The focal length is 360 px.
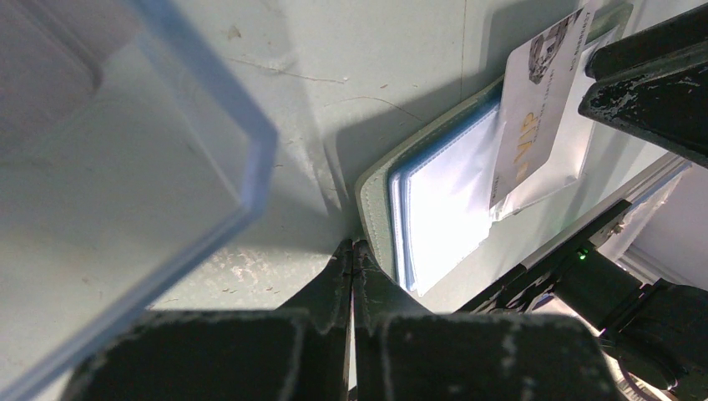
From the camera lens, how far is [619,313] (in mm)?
325

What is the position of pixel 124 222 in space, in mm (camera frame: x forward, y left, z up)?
(89, 58, -5)

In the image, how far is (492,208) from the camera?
7.41 inches

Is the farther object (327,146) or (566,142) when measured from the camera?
(566,142)

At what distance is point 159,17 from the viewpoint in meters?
0.069

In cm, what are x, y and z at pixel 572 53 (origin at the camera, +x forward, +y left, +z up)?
(14.9, -9.0, 6.2)

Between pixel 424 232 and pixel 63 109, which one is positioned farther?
pixel 424 232

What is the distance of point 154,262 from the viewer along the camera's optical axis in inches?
3.99

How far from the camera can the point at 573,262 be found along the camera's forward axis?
0.357 metres

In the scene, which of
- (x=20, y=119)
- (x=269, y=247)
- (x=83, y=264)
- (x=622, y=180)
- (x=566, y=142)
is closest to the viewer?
(x=20, y=119)

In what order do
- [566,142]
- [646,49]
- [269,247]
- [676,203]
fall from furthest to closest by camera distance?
[676,203]
[566,142]
[646,49]
[269,247]

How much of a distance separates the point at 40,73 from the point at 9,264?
0.150ft

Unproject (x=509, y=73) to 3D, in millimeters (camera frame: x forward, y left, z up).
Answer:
(130, -56, 46)

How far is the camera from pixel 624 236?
53.4 cm

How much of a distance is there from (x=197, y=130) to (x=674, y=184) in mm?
626

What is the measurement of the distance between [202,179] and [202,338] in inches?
2.76

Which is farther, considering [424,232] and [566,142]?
[566,142]

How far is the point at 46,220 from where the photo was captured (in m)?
0.079

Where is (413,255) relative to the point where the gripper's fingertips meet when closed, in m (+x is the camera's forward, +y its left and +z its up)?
(0.013, -0.027, -0.005)

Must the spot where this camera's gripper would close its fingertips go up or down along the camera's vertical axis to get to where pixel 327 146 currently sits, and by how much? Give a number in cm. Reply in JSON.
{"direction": "up", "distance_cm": 3.6}

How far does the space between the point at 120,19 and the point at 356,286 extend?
0.077 m

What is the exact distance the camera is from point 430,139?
5.14 inches

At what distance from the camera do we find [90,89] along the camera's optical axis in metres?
0.070

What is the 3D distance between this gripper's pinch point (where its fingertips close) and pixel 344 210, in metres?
0.021

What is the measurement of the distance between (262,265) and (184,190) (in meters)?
0.044

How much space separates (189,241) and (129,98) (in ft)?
0.146

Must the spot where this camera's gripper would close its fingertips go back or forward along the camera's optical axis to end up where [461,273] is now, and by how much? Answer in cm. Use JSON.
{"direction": "forward", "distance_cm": 9.6}
